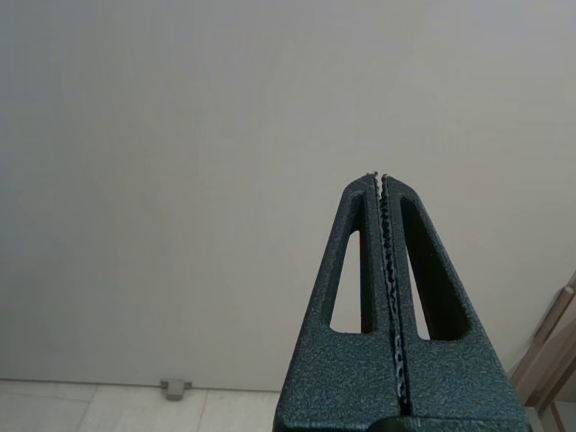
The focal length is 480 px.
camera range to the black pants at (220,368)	no black pants visible
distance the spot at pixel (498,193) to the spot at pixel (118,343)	599 mm
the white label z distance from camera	white label not visible
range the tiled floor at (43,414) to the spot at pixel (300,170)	610 mm
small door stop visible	yes
